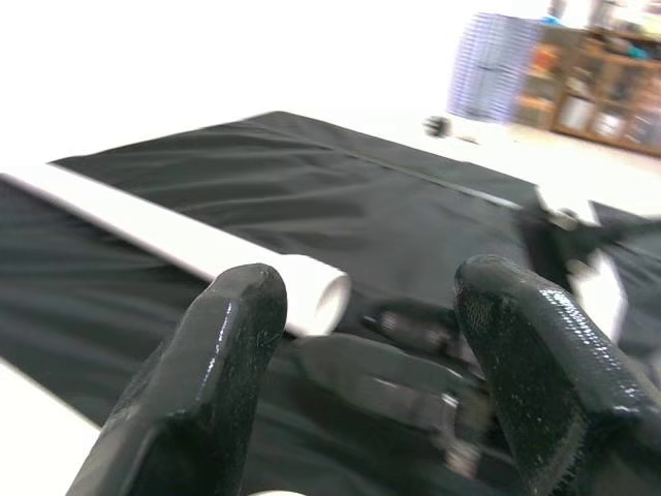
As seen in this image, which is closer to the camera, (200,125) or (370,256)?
(370,256)

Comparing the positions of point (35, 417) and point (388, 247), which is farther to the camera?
point (388, 247)

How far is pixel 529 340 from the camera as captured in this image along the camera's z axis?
0.070 meters

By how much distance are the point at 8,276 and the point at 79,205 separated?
0.298 feet

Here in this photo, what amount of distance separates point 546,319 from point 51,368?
261mm

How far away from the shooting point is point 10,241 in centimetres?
33.8

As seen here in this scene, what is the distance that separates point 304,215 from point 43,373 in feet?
0.864

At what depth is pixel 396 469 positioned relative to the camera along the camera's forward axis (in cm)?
20.0

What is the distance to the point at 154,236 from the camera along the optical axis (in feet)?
1.069

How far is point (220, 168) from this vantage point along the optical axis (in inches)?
20.21

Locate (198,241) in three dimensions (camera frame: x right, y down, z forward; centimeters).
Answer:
(-10.4, -0.2, 31.0)

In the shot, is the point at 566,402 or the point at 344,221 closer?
the point at 566,402

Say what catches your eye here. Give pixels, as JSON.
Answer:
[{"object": "pale blue slatted basket", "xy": [495, 65]}]

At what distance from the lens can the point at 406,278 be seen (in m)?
0.353

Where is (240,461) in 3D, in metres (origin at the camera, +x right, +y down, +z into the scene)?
(-0.017, 0.037, 0.072)

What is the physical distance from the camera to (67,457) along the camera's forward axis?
0.620ft

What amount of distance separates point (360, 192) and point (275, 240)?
0.507ft

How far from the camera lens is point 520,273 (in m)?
0.083
